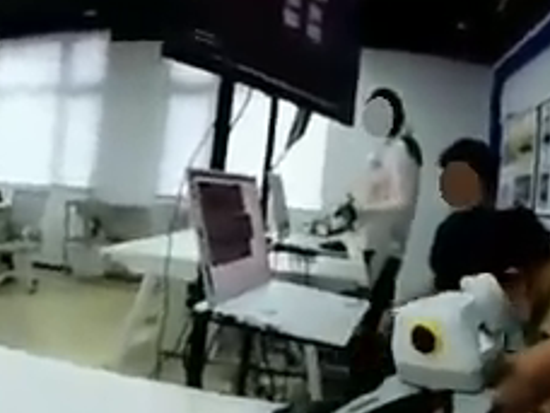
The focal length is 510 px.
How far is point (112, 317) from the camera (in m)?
3.88
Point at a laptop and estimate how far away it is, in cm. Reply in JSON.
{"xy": [227, 213], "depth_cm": 99.1}
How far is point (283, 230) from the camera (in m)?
1.91
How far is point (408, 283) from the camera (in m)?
4.13
